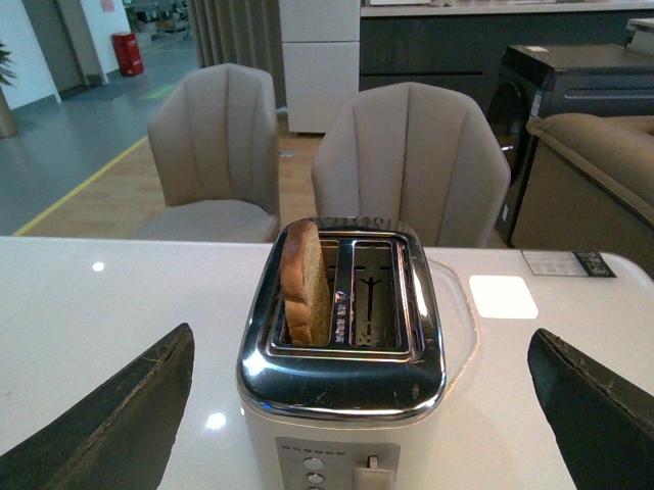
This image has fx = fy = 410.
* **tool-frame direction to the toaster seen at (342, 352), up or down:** down
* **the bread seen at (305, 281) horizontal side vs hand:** left
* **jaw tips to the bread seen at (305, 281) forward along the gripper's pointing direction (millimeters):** 197
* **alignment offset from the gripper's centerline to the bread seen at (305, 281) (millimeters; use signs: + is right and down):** [-26, 117]
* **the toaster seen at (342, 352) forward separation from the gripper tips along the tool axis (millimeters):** 140
